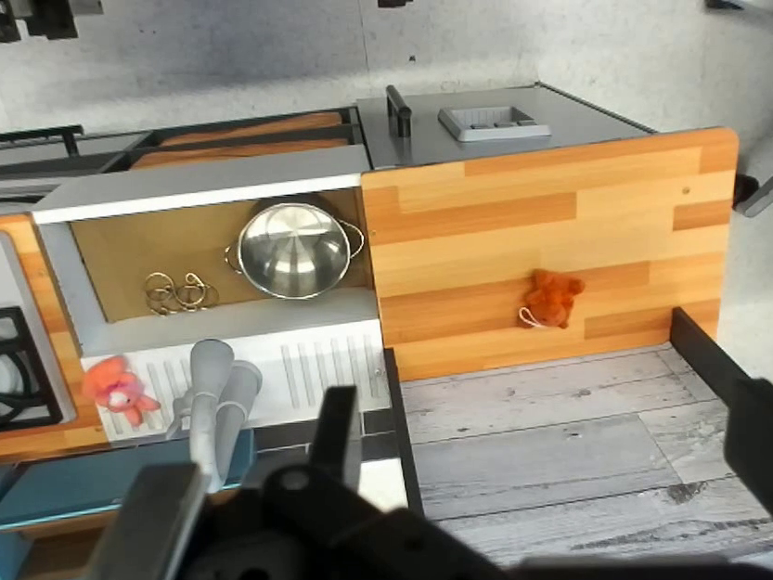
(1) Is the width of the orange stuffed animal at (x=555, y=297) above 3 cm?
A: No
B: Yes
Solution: B
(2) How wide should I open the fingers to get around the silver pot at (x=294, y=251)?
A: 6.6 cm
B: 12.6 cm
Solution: B
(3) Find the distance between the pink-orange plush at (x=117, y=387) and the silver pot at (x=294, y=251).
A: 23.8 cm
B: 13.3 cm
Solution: A
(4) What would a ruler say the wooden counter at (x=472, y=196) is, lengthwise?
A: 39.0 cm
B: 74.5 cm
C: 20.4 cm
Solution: A
